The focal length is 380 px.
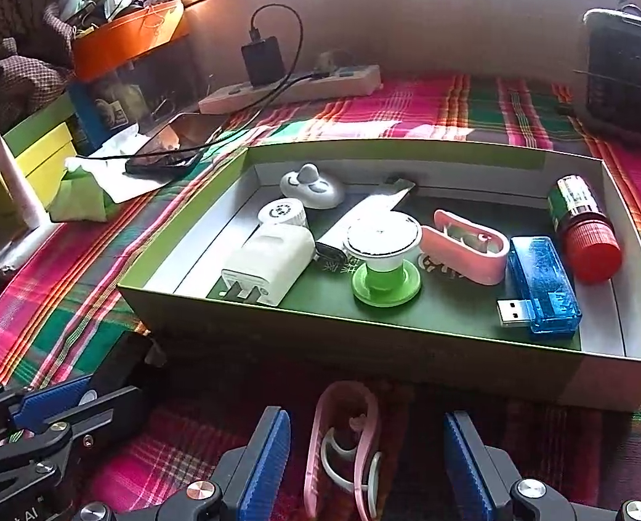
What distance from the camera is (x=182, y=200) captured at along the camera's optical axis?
0.315 metres

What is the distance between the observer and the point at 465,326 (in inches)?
6.09

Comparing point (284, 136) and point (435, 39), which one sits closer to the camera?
point (284, 136)

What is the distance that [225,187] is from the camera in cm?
25.4

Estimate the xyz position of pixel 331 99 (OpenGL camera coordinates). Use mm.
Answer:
(10, 205, -451)

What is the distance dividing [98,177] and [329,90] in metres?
0.291

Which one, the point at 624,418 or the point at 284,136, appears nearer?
the point at 624,418

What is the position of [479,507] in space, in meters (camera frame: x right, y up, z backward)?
(0.034, -0.053, -0.064)

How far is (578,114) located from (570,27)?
0.199m

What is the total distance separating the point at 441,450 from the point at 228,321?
0.098 m

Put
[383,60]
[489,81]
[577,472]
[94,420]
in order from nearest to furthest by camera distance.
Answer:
[577,472] < [94,420] < [489,81] < [383,60]

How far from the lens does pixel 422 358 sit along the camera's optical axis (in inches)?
4.83

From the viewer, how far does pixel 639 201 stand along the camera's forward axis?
0.658ft

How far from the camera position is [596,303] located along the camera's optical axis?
0.145 m

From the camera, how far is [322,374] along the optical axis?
5.99 inches

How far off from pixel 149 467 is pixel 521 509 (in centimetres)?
14.5

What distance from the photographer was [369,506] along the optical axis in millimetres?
98

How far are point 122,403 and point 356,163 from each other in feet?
0.650

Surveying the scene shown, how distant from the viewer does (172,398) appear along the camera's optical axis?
0.527 ft

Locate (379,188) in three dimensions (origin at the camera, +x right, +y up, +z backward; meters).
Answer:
(0.036, 0.046, -0.233)

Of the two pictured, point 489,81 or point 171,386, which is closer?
point 171,386

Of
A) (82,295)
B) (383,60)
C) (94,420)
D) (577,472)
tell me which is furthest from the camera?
(383,60)

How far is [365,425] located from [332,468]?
0.019 meters
